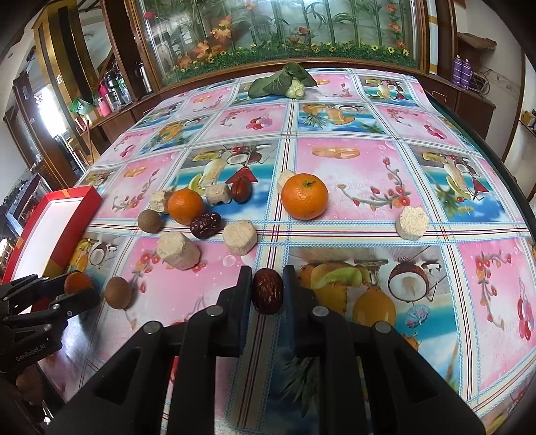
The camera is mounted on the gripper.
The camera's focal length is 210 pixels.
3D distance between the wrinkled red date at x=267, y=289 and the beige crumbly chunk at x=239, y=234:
4.6 cm
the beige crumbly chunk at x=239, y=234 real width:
2.3 cm
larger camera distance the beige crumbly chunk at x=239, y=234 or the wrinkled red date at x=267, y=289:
The beige crumbly chunk
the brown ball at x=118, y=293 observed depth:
11.9 cm
